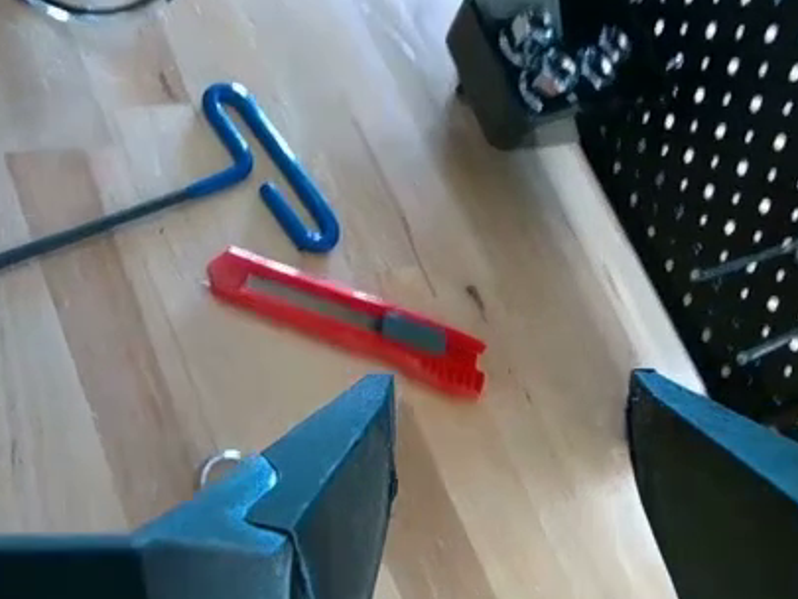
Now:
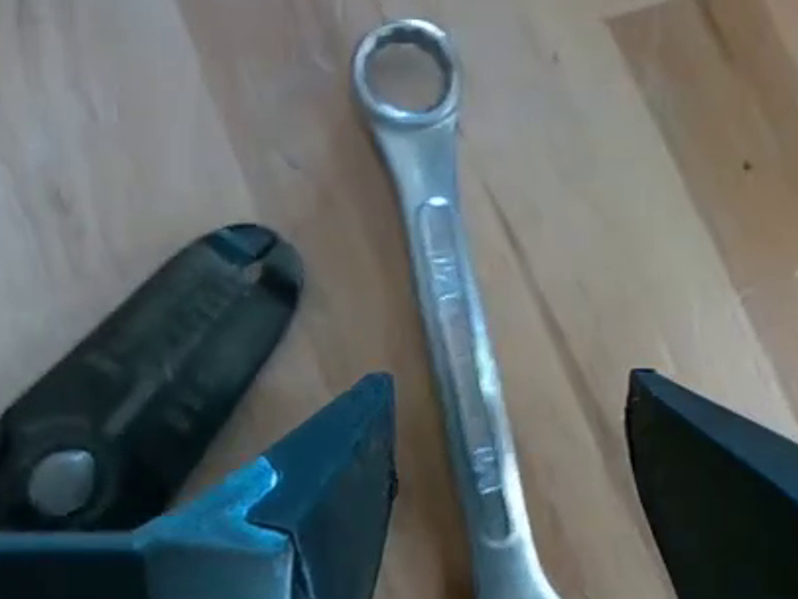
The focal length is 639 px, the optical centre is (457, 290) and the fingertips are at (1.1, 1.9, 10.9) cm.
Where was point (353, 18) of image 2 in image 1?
[198, 445]
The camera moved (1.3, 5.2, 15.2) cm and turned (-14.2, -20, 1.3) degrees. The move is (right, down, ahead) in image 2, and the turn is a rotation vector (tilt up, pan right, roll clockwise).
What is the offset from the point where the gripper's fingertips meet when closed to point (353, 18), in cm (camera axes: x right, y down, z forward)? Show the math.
Match in image 1: (198, 445)
Lens distortion: small
Without the rotation = (198, 445) rotated by (14.2, 20, -1.3) degrees = (440, 280)
Shift in y = 280 − 18 = 262 px
Pixels from centre = 280 − 290 = -10 px
Depth = (focal length × move down − pixels from centre × move ahead) ÷ shift = (639 × 5.2 − (-10) × 15.2) ÷ 262 = (3322.8 − (-152)) ÷ 262 = 3474.8 ÷ 262 = 13.3 cm
Right of the camera = (x − centre x) × depth ÷ focal length = (353 − 457) × 13.3 ÷ 639 = -2.2 cm
Down from the camera = (y − centre y) × depth ÷ focal length = (18 − 290) × 13.3 ÷ 639 = -5.7 cm
From the fingertips = (right, down, depth) − fingertips = (-2.2, -5.7, 13.3) − (1.1, 1.9, 10.9) = (-3.3, -7.6, 2.4) cm
Is that point where the fingertips would close? no
